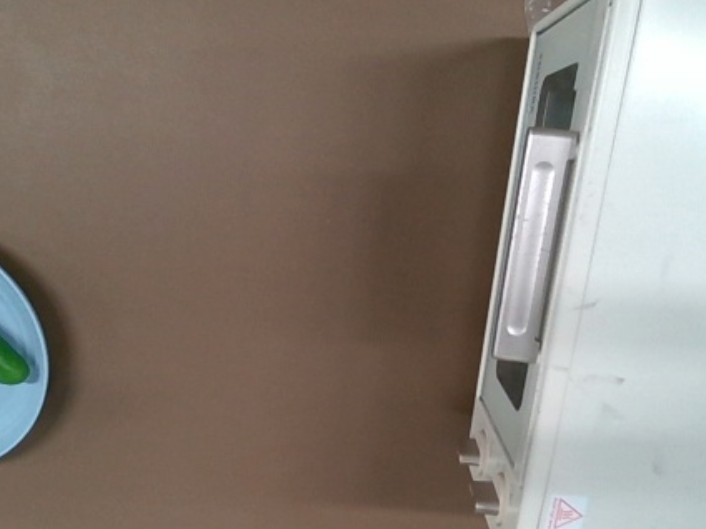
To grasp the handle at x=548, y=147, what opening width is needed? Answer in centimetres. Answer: around 2 centimetres
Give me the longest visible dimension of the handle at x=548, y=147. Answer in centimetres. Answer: around 13 centimetres
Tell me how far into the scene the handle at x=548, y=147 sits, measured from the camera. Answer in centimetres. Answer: around 35 centimetres
